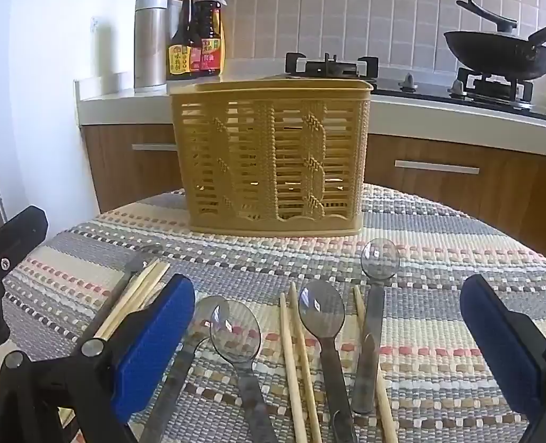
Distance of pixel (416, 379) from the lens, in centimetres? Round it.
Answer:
I'd estimate 17 cm.
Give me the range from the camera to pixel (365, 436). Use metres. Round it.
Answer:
It's about 0.15 m away.
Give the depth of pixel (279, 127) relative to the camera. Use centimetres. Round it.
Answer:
Around 27 cm.
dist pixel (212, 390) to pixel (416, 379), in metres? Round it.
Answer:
The distance is about 0.13 m.
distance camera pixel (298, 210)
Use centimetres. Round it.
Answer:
Close to 31 cm.
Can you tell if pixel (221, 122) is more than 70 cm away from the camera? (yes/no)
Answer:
No
